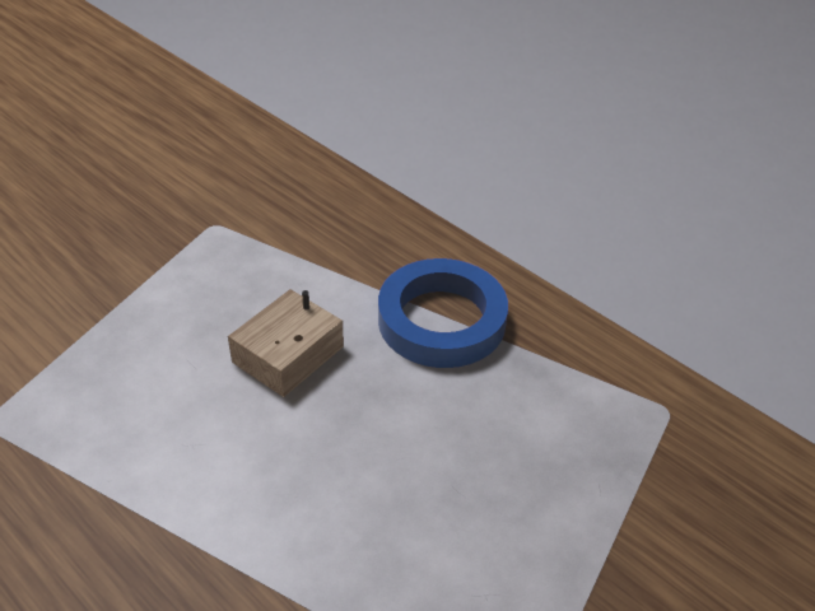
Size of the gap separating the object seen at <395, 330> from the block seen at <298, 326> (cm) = 3.5 cm
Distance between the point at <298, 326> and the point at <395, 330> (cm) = 8.2 cm
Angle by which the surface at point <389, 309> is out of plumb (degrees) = 89 degrees
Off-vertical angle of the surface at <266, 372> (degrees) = 0 degrees
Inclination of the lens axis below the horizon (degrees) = 44 degrees
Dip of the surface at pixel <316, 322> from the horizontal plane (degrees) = 0 degrees
